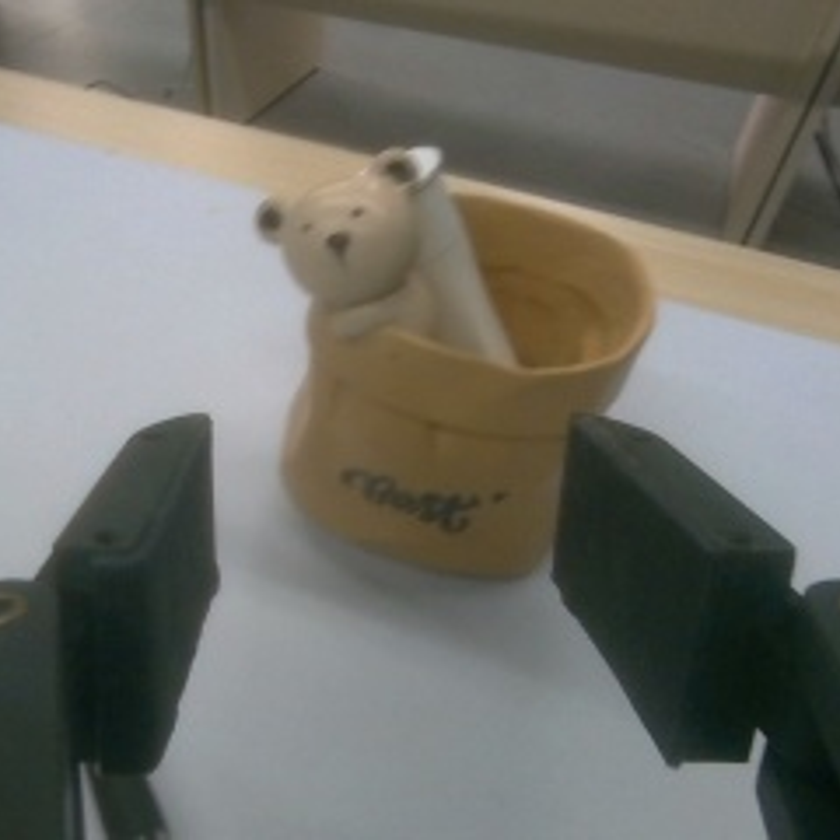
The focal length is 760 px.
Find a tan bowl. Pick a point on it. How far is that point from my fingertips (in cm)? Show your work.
Where the fingertips would meet: pixel (381, 465), depth ~ 11.2 cm
Tan bowl: pixel (421, 460), depth ~ 17.4 cm
Ahead = object depth - fingertip depth = 17.4 - 11.2 = 6.2 cm
Right of the fingertips ~ 1.4 cm
Down from the fingertips ~ 0.3 cm
Total distance = sqrt(ahead**2 + right**2 + down**2) = sqrt(6.2**2 + 1.4**2 + 0.3**2) = 6.4 cm
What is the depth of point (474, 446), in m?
0.168
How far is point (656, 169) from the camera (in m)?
1.809
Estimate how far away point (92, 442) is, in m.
0.241
